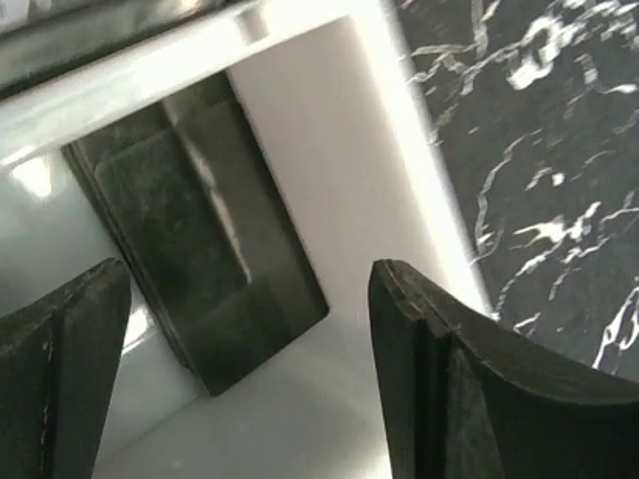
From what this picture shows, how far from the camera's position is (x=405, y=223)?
0.16 metres

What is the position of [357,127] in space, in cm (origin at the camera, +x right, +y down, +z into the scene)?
(0.9, -2.8, 15.2)

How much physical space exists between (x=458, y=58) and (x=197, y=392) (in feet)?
0.57

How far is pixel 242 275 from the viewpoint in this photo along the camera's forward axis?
0.674 feet

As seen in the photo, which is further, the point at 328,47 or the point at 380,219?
the point at 380,219

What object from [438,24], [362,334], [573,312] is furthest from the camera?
[573,312]

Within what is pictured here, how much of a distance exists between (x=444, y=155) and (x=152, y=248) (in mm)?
135

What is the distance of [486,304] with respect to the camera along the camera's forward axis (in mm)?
286

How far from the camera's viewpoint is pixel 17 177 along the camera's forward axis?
0.552 feet

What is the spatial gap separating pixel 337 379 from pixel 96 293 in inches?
3.92

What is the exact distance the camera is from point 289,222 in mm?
209

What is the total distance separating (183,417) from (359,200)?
0.10 m

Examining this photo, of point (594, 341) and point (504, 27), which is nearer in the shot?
point (504, 27)

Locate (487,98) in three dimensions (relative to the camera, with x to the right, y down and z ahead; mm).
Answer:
(75, -63, 273)

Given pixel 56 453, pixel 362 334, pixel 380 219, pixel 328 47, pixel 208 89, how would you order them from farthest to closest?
1. pixel 362 334
2. pixel 208 89
3. pixel 380 219
4. pixel 328 47
5. pixel 56 453

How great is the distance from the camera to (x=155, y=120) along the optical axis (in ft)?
0.60

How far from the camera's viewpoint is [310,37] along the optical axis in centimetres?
14.6

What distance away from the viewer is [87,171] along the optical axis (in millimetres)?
176

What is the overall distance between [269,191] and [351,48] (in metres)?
0.07

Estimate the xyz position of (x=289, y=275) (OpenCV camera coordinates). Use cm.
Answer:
(-1.1, 1.2, 21.4)

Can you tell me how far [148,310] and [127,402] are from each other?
0.03 m

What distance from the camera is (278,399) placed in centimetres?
19.9

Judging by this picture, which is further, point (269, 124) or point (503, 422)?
point (269, 124)
